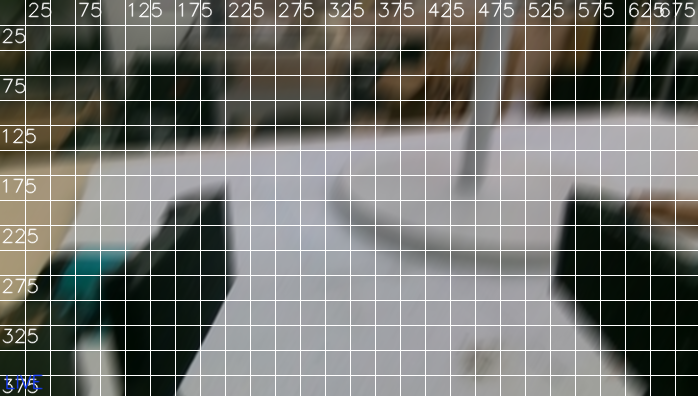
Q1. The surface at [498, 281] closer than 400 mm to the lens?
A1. Yes.

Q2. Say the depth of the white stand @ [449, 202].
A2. ~304 mm.

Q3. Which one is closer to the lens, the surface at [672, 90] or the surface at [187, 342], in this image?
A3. The surface at [187, 342].

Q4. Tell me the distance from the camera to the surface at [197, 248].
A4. ~86 mm.

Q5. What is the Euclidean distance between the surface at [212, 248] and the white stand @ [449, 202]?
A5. ~233 mm.

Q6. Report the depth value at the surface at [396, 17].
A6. ~2675 mm.

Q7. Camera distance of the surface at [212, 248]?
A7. ~94 mm.

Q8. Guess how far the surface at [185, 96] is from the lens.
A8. ~2635 mm.

